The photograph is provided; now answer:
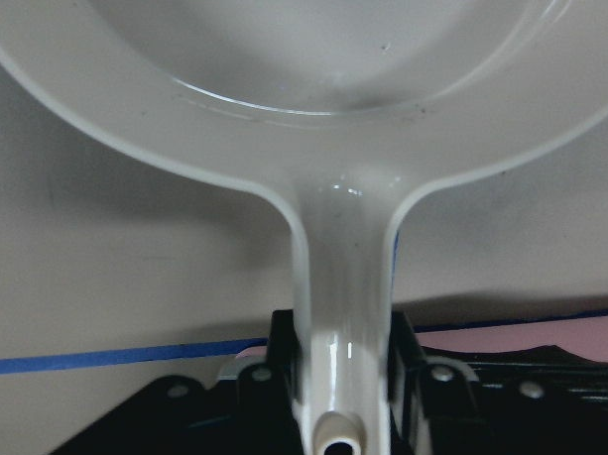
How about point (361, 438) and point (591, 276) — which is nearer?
point (361, 438)

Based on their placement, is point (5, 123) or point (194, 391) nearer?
point (194, 391)

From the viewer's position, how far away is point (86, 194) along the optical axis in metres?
0.210

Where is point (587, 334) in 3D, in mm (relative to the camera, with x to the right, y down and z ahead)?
(167, 63, 270)

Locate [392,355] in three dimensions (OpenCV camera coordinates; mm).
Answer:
(25, 37, 133)

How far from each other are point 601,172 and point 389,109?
13.2 centimetres

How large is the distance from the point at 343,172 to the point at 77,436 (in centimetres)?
10.3

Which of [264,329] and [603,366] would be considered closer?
[603,366]

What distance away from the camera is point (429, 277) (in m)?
0.255

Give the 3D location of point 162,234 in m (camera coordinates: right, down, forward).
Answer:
(-0.068, 0.003, 0.223)

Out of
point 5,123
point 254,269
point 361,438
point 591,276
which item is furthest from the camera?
point 591,276

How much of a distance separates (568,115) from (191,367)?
8.65 inches

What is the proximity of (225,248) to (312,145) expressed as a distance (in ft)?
0.280

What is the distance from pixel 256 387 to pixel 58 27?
12.6 cm

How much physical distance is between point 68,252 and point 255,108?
115 millimetres

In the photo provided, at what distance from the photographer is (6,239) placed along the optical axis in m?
0.214

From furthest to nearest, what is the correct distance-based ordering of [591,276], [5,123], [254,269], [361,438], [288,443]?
1. [591,276]
2. [254,269]
3. [5,123]
4. [361,438]
5. [288,443]

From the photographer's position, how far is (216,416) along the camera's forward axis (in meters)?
0.096

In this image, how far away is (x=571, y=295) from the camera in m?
0.274

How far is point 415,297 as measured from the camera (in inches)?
10.23

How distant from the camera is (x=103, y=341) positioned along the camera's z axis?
0.809 ft

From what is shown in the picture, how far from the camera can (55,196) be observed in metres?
0.209

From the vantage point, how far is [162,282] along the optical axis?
0.771ft
